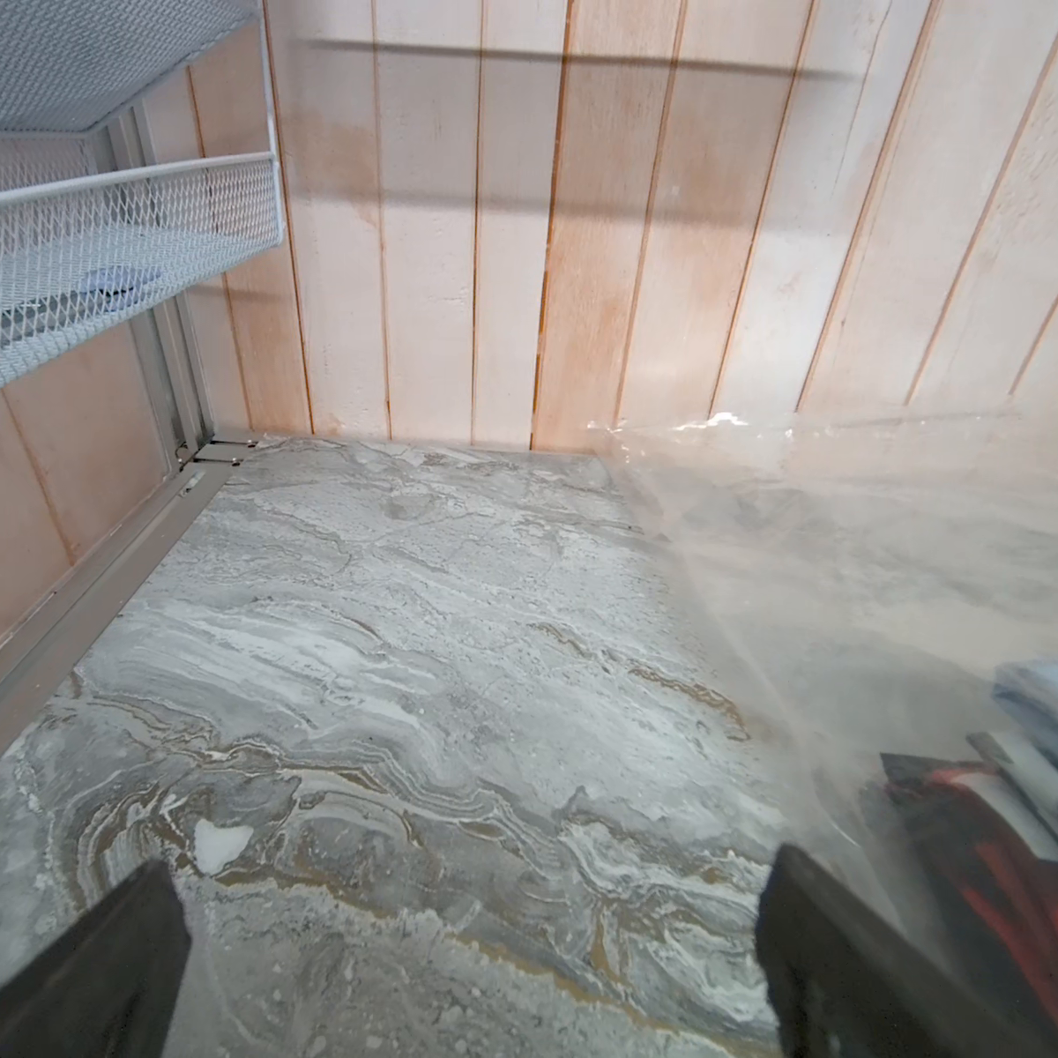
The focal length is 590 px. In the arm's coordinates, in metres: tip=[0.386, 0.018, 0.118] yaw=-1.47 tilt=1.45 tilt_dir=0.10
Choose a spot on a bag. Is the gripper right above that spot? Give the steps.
Bag: at (920, 568)
Where the gripper would land: below the picture
Gap right in the picture ≈ 0.262 m
Gap up in the picture ≈ 0.224 m
Picture right, in the arm's axes = (cos(yaw), sin(yaw)) = (cos(-1.47), sin(-1.47)) = (0.101, -0.995)
Picture up, in the arm's axes = (-sin(yaw), cos(yaw)) = (0.995, 0.101)
Move = gap right · picture right + gap up · picture up = 0.262 · (0.101, -0.995) + 0.224 · (0.995, 0.101) = (0.249, -0.238) m
Goal = tip + move = (0.386, 0.018) + (0.249, -0.238) = (0.635, -0.220) m
Distance to move = √(0.249² + (-0.238)²) = 0.344 m
Lined up (within 0.02 m)? 0.344 ≥ 0.02, so no
